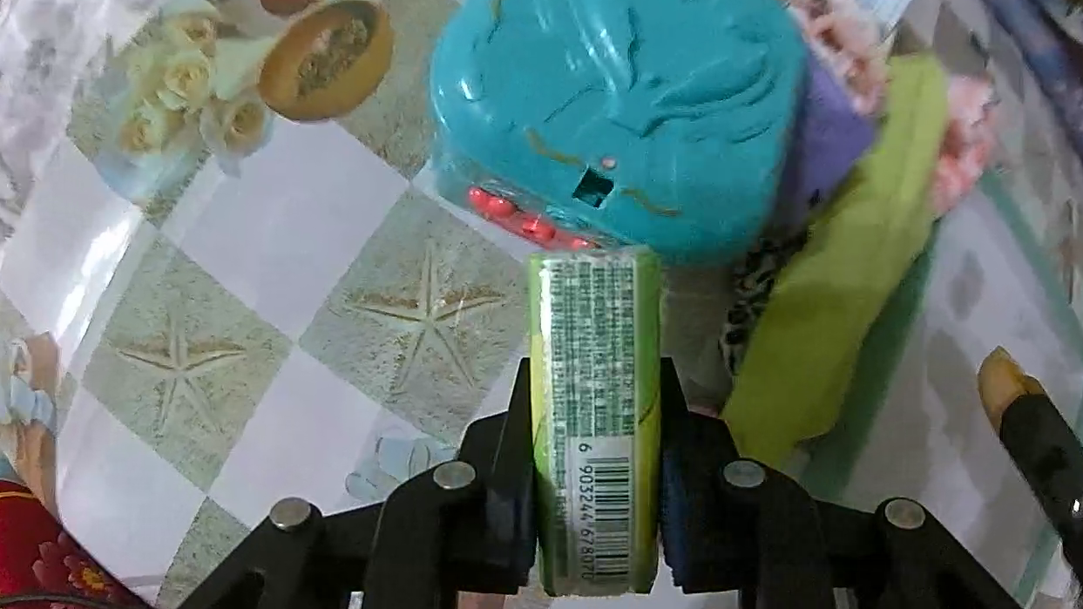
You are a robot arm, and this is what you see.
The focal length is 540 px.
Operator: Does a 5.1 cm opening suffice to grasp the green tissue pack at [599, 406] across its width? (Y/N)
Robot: Y
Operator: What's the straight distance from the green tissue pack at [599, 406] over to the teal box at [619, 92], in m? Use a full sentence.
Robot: The segment joining the green tissue pack at [599, 406] and the teal box at [619, 92] has a length of 0.059 m.
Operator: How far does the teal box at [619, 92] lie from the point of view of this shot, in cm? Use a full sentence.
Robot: Seen from the camera, the teal box at [619, 92] lies at a depth of 10.3 cm.
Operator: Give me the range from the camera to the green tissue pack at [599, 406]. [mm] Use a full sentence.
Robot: The camera is separated from the green tissue pack at [599, 406] by 87 mm.
